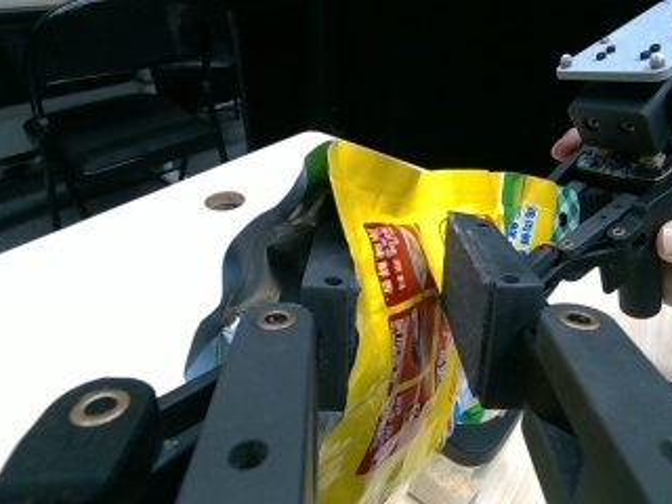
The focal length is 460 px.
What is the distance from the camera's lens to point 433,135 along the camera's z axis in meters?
1.300

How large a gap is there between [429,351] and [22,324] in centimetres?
41.0

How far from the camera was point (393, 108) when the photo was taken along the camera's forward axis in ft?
4.455

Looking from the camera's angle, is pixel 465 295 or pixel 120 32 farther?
pixel 120 32

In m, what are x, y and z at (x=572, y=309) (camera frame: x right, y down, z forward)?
(0.040, 0.010, 0.074)

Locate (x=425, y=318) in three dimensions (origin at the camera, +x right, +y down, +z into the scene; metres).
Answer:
(0.023, 0.017, 0.116)

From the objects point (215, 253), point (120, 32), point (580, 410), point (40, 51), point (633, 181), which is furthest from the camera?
point (120, 32)

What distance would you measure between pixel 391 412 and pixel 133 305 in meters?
0.373

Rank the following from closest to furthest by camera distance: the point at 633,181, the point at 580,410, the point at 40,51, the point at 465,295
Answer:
1. the point at 580,410
2. the point at 465,295
3. the point at 633,181
4. the point at 40,51

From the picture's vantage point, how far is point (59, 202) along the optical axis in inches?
54.99

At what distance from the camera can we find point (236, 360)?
0.067 meters

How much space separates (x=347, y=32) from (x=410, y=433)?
1422mm

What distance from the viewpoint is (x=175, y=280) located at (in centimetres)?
45.4

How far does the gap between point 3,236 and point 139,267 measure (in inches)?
58.87

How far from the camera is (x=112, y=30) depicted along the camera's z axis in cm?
106.2

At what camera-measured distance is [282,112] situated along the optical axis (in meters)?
1.662

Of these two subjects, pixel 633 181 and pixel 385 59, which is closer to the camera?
pixel 633 181

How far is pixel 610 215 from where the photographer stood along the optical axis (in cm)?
21.5

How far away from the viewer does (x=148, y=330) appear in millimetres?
400

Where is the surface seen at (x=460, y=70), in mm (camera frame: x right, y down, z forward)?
(326, -472, 1159)

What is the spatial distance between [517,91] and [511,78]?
34 mm

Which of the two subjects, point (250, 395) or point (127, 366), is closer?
point (250, 395)

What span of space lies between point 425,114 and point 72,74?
86.7 centimetres
